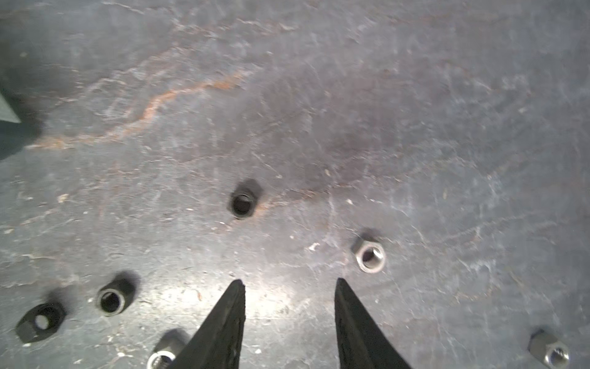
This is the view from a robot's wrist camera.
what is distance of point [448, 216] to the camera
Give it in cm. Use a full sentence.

The estimated depth of point [448, 216] from the camera is 18.3 centimeters.

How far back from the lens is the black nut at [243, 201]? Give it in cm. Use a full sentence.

The z-distance from the camera to the black nut at [243, 201] is 16.6 centimeters.

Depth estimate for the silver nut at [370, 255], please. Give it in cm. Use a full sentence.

From the lens, the silver nut at [370, 255] is about 17.4 centimeters away.

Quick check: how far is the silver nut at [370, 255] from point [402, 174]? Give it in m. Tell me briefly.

Straight-line distance, the silver nut at [370, 255] to point [402, 174]: 0.071 meters.

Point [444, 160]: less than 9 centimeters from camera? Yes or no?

No.

